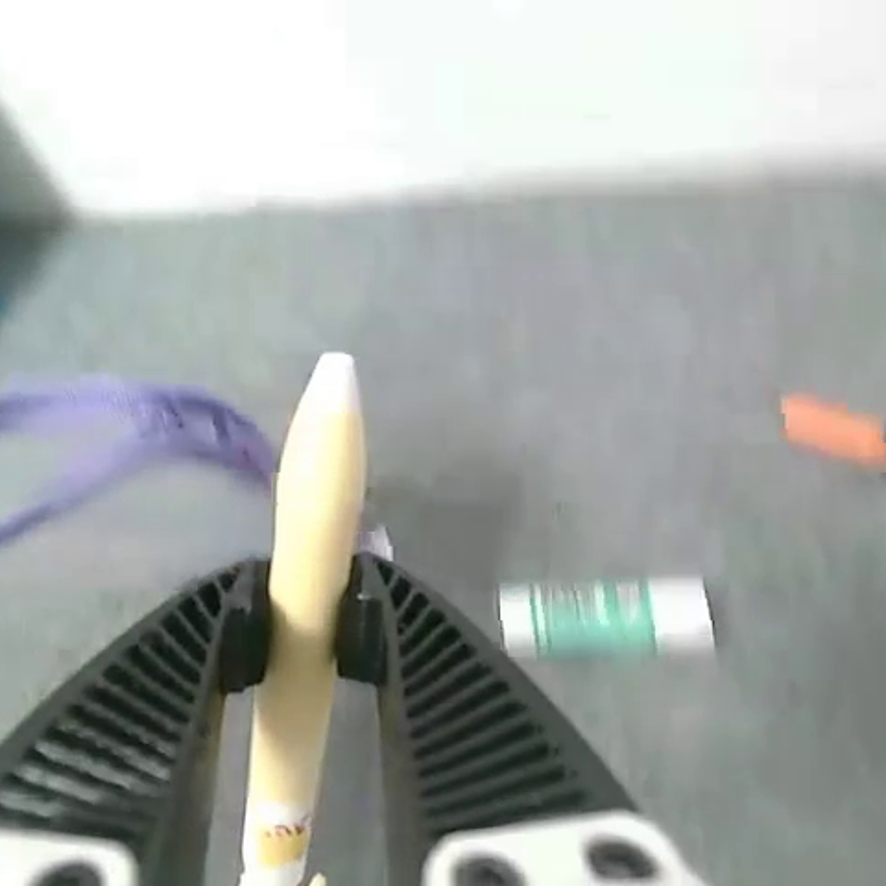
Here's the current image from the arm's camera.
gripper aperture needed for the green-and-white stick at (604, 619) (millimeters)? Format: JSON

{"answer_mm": 31}

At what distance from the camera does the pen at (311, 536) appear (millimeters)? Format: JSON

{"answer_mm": 118}

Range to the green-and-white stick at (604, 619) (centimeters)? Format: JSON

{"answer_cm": 35.0}

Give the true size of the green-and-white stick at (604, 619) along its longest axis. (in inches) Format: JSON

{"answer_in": 3.3}

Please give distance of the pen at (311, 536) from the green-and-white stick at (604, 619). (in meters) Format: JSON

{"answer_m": 0.267}

